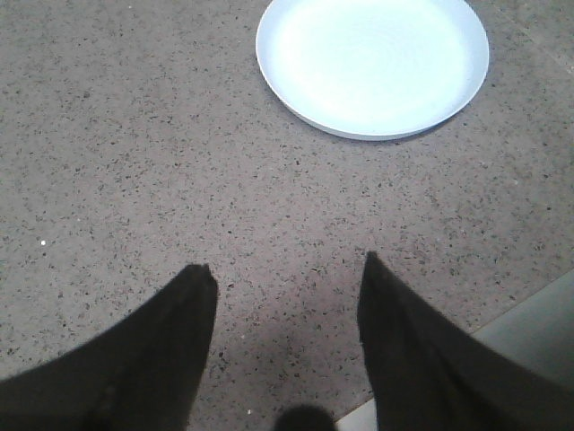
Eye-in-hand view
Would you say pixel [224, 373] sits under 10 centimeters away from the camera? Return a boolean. false
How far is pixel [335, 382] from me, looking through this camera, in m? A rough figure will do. 0.26
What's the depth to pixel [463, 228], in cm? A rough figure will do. 30
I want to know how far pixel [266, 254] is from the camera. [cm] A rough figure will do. 29
